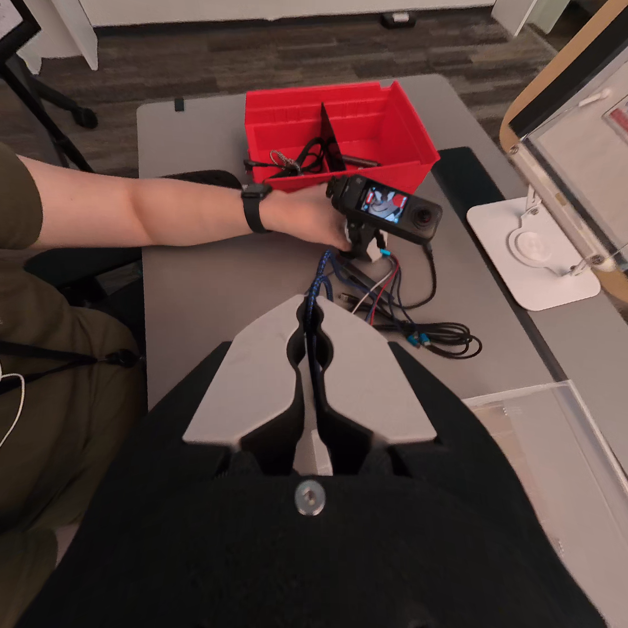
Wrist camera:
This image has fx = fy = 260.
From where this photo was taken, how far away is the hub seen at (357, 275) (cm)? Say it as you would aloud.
Forty-three centimetres.
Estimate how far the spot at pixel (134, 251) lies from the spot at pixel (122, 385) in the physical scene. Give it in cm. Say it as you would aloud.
Thirty centimetres.
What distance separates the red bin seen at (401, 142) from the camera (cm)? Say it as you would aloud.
Fifty centimetres.
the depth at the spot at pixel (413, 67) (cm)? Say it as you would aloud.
Two hundred three centimetres.
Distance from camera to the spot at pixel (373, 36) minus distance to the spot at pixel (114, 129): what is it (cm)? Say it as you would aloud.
Fifty-seven centimetres.
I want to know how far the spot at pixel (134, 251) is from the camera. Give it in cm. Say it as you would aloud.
Fifty-six centimetres.
